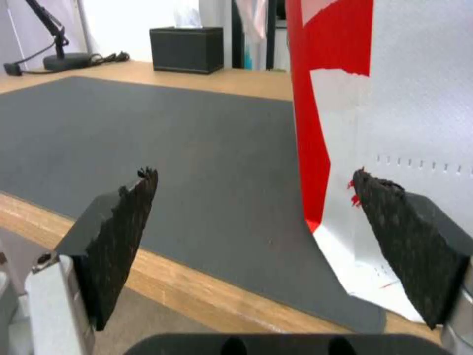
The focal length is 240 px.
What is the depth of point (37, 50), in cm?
106.1
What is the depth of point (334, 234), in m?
0.215
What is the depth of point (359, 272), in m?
0.195
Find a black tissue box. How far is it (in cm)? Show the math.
Pixel: (180, 50)
Edges: (152, 50), (222, 50)
Size in pixels = 222 − 152 = 70 px
Real size ≈ 22.7 cm
Depth = focal length × real size ÷ size in pixels = 240 × 22.7 ÷ 70 = 77.8 cm
